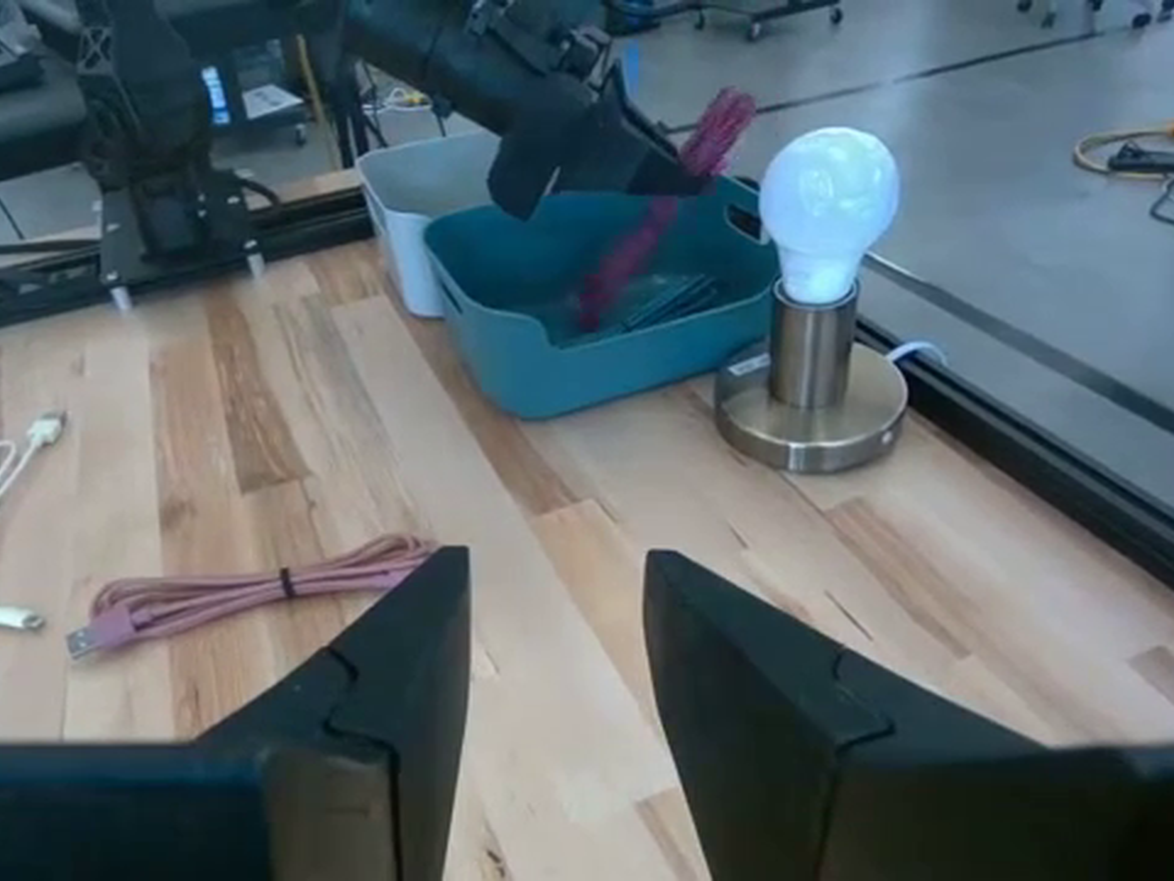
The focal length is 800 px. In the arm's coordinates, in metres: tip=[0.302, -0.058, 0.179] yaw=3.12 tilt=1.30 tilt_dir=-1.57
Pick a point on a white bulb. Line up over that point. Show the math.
White bulb: pixel (832, 179)
Spot straight below the gripper: below the picture
Offset right in the picture ≈ 0.133 m
Offset up in the picture ≈ 0.262 m
Picture right, in the arm's axes = (cos(yaw), sin(yaw)) = (cos(3.12), sin(3.12)) = (-1.000, 0.022)
Picture up, in the arm's axes = (-sin(yaw), cos(yaw)) = (-0.022, -1.000)
Move = offset right × picture right + offset up × picture up = 0.133 × (-1.000, 0.022) + 0.262 × (-0.022, -1.000) = (-0.139, -0.259) m
New position = tip + move = (0.302, -0.058) + (-0.139, -0.259) = (0.163, -0.317) m
Length of the move = √((-0.139)² + (-0.259)²) = 0.294 m
Already lined up (within 0.02 m)? 0.294 ≥ 0.02, so no
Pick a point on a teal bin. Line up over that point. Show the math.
Teal bin: pixel (512, 265)
Spot straight below the gripper: below the picture
Offset right in the picture ≈ -0.006 m
Offset up in the picture ≈ 0.418 m
Picture right, in the arm's axes = (cos(yaw), sin(yaw)) = (cos(3.12), sin(3.12)) = (-1.000, 0.022)
Picture up, in the arm's axes = (-sin(yaw), cos(yaw)) = (-0.022, -1.000)
Move = offset right × picture right + offset up × picture up = -0.006 × (-1.000, 0.022) + 0.418 × (-0.022, -1.000) = (-0.003, -0.418) m
New position = tip + move = (0.302, -0.058) + (-0.003, -0.418) = (0.299, -0.476) m
Length of the move = √((-0.003)² + (-0.418)²) = 0.418 m
Already lined up (within 0.02 m)? 0.418 ≥ 0.02, so no
